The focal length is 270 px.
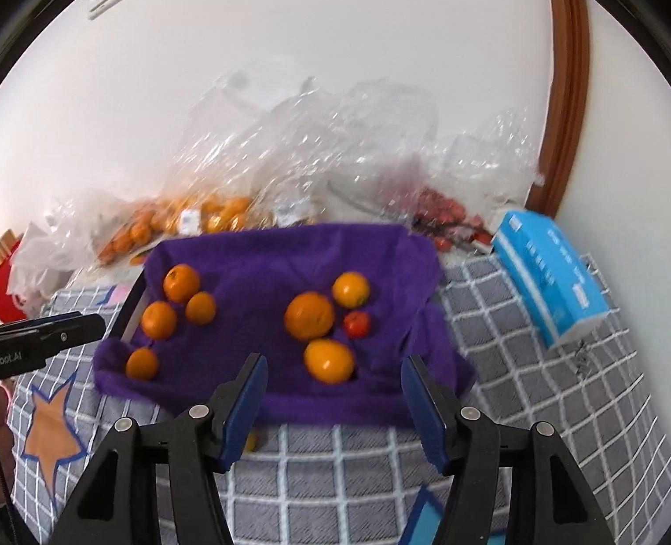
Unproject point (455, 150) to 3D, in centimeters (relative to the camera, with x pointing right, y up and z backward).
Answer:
(19.2, 20.0, -37.7)

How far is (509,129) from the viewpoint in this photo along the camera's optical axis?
29.5cm

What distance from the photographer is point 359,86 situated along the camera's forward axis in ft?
1.11

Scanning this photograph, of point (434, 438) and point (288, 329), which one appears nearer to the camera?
point (434, 438)

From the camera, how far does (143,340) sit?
0.24 meters

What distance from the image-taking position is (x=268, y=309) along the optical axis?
0.27 metres

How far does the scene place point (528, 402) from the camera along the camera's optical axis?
0.551ft

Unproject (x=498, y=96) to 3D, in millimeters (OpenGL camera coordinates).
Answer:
(277, 307, -330)

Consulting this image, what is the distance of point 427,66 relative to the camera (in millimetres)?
311

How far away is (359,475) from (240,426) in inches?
5.34

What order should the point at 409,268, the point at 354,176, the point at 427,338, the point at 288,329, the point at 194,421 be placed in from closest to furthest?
the point at 194,421, the point at 427,338, the point at 288,329, the point at 409,268, the point at 354,176

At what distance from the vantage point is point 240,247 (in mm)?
317

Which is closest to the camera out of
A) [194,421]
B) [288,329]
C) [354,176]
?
[194,421]

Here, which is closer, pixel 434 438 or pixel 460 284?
pixel 434 438

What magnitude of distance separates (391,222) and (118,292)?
392mm

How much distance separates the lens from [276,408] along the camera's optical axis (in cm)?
16.8

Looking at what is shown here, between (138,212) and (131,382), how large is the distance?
336mm

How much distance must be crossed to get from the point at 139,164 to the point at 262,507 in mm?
549

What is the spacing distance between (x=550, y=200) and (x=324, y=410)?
1.861 ft

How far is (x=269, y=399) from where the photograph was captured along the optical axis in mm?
169

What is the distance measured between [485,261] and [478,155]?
0.557 feet

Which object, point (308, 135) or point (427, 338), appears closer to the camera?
point (427, 338)

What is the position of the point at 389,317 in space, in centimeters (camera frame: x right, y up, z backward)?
(5.1, -4.2, -25.0)
